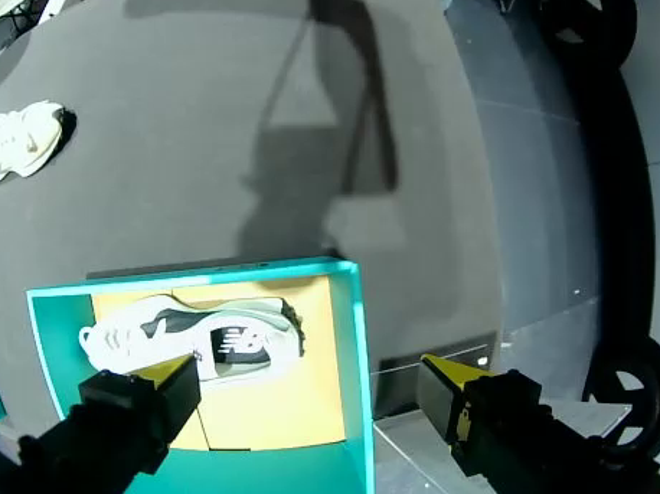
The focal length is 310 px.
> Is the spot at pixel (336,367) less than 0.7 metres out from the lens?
yep
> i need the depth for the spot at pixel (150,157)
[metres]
Somewhere near 0.368 metres.
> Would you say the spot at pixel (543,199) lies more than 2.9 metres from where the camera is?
nope
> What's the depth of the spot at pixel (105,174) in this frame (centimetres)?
35.6 centimetres, roughly.
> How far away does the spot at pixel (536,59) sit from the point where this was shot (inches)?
The camera is 53.8 inches from the spot at pixel (536,59).
